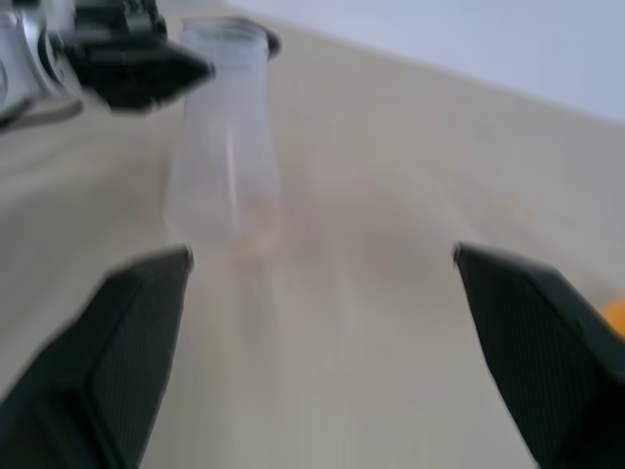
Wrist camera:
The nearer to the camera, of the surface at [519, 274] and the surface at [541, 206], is the surface at [519, 274].
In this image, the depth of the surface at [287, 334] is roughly 22cm.
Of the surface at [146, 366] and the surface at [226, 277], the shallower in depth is the surface at [146, 366].
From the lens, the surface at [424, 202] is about 34cm away.
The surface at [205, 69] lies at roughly 18cm from the camera.
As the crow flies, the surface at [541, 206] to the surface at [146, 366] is 38cm.
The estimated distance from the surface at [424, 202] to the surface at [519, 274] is 28cm.
